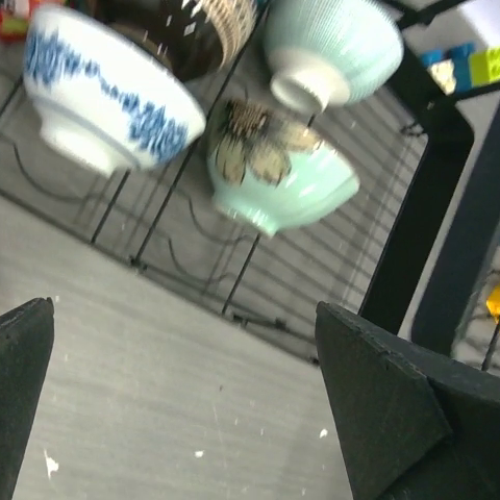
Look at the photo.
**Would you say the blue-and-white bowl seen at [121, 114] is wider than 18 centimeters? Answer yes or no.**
no

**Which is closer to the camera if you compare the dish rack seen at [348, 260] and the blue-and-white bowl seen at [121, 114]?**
the blue-and-white bowl

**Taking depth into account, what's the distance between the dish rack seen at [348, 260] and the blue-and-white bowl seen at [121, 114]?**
approximately 31.7 centimeters

